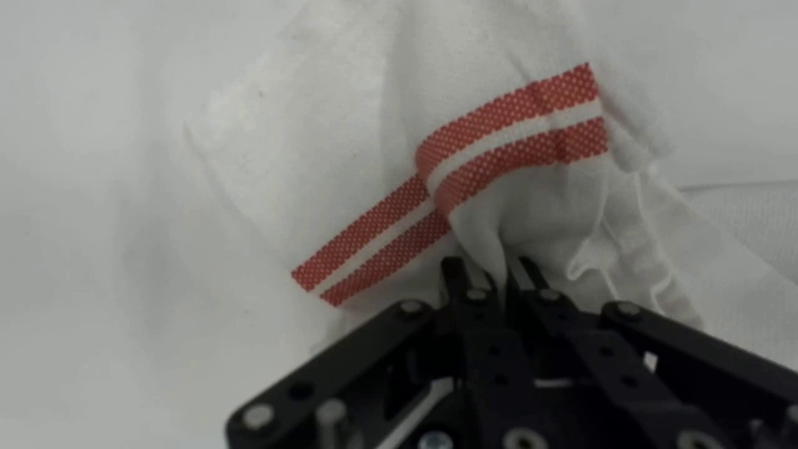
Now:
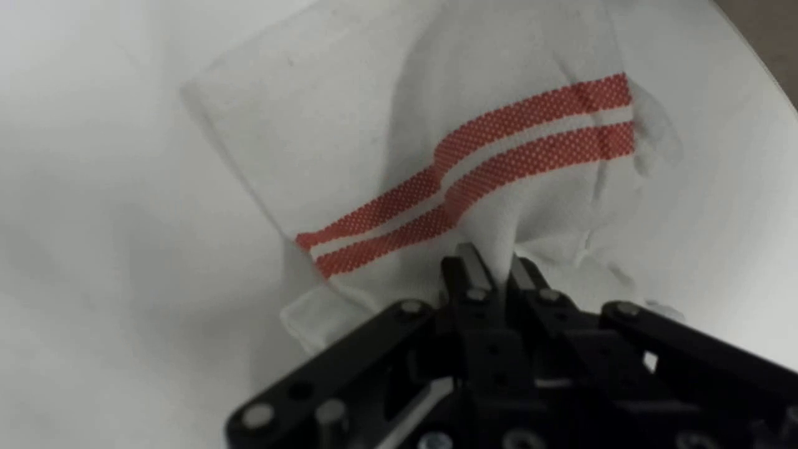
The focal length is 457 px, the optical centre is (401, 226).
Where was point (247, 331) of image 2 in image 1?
out of view
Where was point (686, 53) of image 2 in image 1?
out of view
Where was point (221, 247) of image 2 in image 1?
out of view
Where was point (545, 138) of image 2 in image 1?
moved
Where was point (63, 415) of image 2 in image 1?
out of view
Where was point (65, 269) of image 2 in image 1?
out of view
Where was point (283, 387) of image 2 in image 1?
on the gripper
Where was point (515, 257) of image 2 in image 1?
moved
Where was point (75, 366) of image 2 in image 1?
out of view
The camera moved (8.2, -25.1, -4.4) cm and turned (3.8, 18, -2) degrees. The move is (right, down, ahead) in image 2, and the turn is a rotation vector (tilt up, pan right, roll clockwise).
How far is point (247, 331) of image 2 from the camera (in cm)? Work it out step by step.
Match in image 1: out of view, so can't triangulate
Estimated depth ≈ 18.3 cm
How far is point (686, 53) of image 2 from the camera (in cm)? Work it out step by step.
Match in image 1: out of view, so can't triangulate
Estimated depth ≈ 18.5 cm
